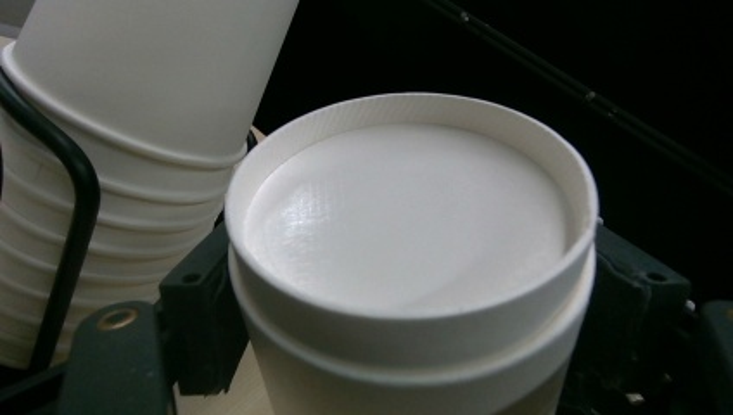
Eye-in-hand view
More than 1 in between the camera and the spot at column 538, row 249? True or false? true
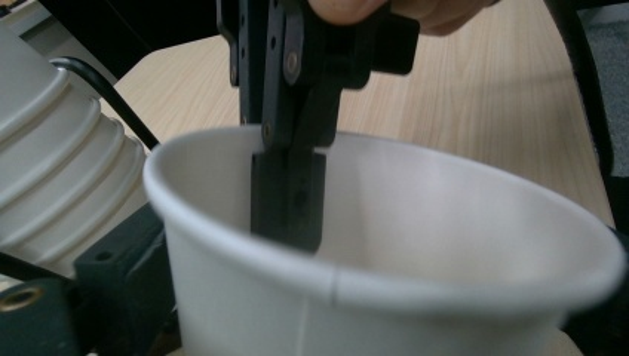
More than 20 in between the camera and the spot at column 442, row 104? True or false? false
